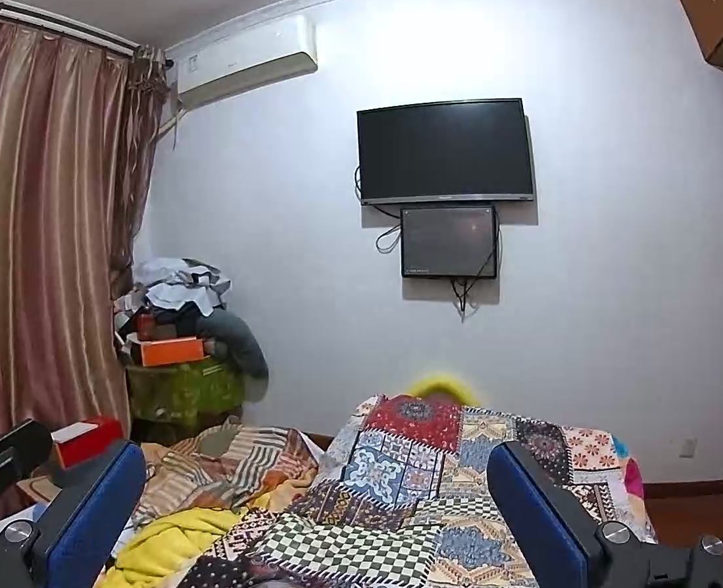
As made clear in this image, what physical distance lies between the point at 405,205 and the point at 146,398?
4.858 feet

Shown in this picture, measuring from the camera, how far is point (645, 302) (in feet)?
4.611

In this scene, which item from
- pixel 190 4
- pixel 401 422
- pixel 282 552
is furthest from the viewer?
pixel 190 4

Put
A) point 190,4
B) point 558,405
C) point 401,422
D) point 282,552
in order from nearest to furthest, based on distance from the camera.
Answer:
point 282,552 → point 401,422 → point 558,405 → point 190,4

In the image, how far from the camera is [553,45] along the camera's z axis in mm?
1449

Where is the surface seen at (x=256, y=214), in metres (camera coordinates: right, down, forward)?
(-0.521, -0.403, 1.976)

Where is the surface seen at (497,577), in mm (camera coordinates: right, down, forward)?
(199, 375, 434)

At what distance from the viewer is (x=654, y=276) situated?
4.544ft

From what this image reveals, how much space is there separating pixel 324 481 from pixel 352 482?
70 millimetres

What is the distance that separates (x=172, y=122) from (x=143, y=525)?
223.1 cm

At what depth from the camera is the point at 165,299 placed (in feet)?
5.633

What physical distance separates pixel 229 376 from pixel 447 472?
4.465 feet

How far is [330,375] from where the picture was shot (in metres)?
1.898

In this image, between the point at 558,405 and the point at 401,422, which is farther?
the point at 558,405

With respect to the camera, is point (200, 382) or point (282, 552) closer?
point (282, 552)

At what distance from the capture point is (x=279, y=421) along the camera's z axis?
2.007 meters

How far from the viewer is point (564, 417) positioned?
5.080 feet

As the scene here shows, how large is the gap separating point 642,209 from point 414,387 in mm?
1292

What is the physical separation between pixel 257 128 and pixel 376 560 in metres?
2.011

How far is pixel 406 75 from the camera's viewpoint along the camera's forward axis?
5.540 feet

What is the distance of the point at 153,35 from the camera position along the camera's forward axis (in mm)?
1893

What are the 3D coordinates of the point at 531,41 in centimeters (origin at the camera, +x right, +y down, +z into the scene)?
(80.7, -115.4, 148.1)

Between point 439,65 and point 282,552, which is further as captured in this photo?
point 439,65
